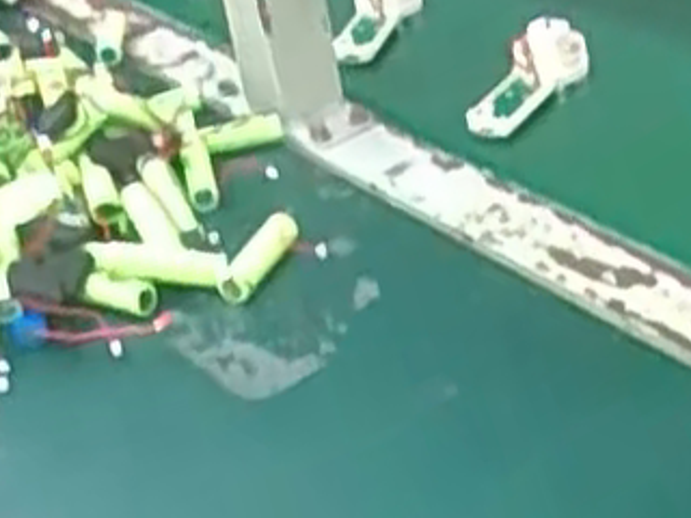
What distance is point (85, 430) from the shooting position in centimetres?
55.5

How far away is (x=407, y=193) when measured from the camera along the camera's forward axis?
67.6cm

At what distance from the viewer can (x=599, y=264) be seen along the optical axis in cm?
60.4

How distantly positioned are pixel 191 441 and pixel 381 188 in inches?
7.07

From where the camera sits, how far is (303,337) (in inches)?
22.88

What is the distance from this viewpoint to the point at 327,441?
1.767 feet

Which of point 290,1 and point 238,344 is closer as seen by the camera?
point 238,344

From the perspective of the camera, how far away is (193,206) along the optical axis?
67.7 cm

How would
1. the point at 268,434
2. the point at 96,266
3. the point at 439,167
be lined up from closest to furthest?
the point at 268,434
the point at 96,266
the point at 439,167

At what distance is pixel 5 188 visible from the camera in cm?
65.9

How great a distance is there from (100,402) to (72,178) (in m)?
0.142

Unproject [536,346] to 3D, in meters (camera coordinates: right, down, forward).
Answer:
(0.074, 0.034, 0.555)

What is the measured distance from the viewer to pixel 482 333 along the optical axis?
565mm

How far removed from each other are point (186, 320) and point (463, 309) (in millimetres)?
114

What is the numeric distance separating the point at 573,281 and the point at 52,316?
0.214m

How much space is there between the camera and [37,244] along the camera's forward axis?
2.040 feet

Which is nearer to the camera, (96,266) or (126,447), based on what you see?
(126,447)

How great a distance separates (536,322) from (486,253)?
0.201 feet

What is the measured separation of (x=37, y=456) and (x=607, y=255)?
0.247m

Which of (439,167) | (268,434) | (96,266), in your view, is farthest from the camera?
(439,167)

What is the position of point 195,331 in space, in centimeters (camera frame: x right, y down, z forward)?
(-6.1, 3.0, 59.5)

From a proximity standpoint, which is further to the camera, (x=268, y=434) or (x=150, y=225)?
(x=150, y=225)

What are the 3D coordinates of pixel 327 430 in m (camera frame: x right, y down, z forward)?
(-0.007, 0.065, 0.543)
